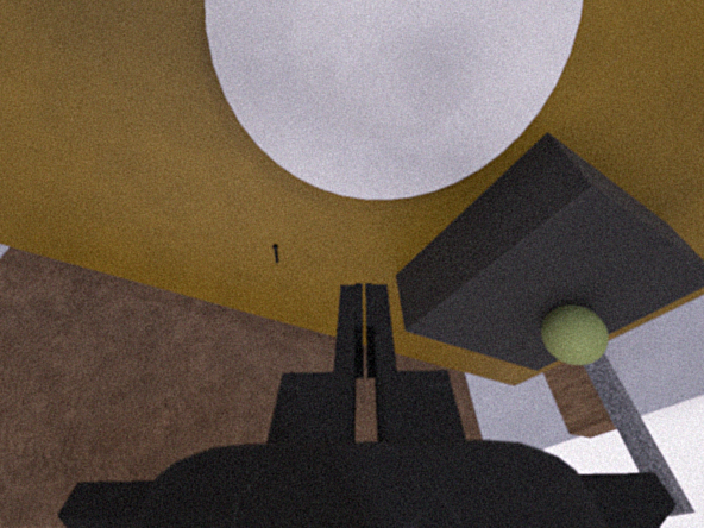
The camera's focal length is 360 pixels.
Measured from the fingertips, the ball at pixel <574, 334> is 32cm away.
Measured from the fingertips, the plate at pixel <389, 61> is 23cm away.
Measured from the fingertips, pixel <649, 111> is 36cm away.
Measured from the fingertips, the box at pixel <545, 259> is 28cm away.
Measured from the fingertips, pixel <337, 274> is 35cm away.
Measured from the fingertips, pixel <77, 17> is 29cm away.
